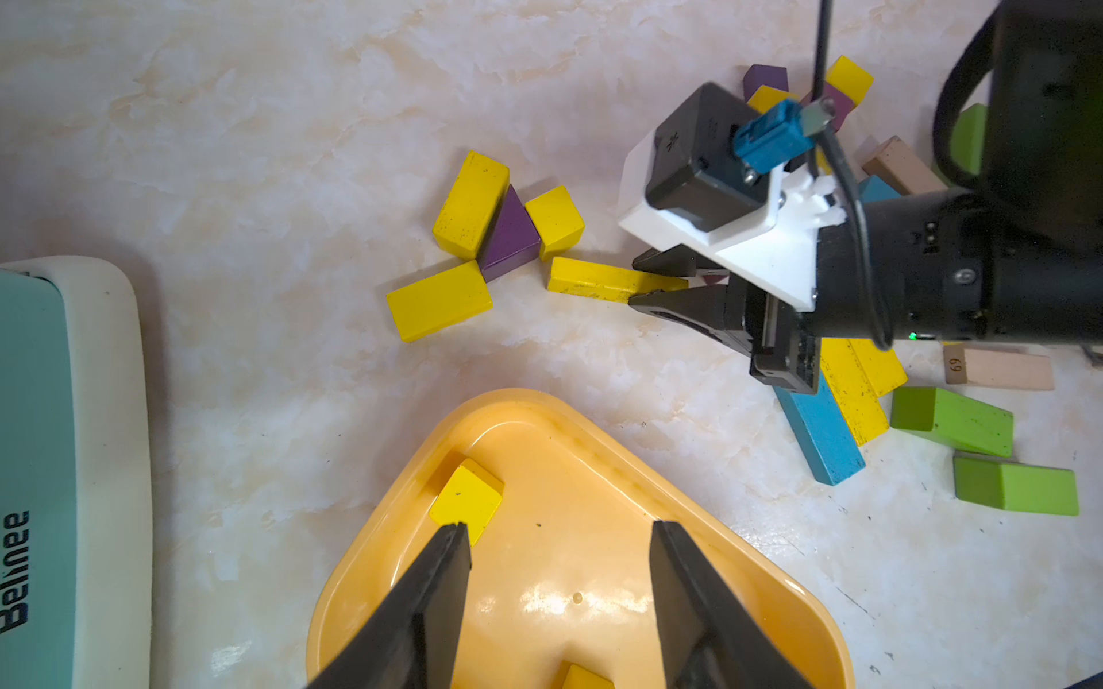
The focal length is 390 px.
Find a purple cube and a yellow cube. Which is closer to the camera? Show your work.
Purple cube: pixel (764, 75), depth ~ 30.1 cm
Yellow cube: pixel (469, 500), depth ~ 20.9 cm
Comparison: 20.9 < 30.1
Answer: yellow cube
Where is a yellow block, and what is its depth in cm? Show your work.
Location: (442, 300)
Edges: (394, 319), (485, 283)
Apparent size = sqrt((485 - 394)**2 + (319 - 283)**2) = 98 px
True size ~ 6.0 cm
Depth = focal length * true size / apparent size = 390 * 6.0 / 98 = 23.9 cm
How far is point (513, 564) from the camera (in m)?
0.234
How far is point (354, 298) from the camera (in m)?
0.250
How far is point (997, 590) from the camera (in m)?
0.274
